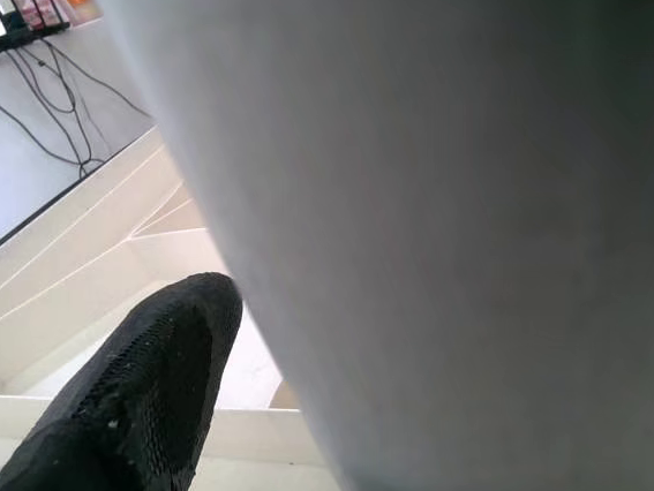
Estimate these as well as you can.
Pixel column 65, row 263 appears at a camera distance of 34cm.
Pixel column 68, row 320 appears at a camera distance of 29cm.
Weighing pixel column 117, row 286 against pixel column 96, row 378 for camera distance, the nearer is pixel column 96, row 378.
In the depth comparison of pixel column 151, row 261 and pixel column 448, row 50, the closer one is pixel column 448, row 50.
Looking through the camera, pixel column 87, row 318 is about 30cm away.
